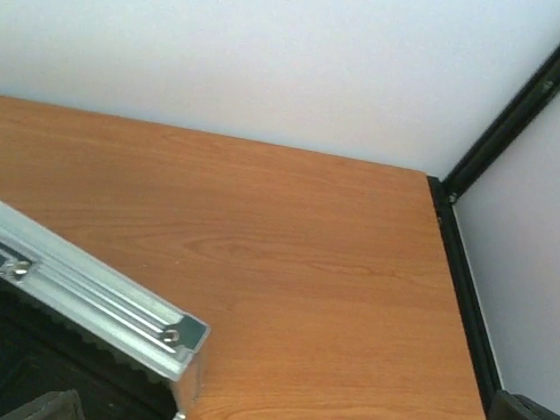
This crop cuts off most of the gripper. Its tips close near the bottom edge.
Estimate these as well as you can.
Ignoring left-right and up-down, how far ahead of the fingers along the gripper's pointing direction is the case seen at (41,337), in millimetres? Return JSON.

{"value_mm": 262}

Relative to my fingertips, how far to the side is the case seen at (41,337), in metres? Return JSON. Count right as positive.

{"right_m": -0.224}

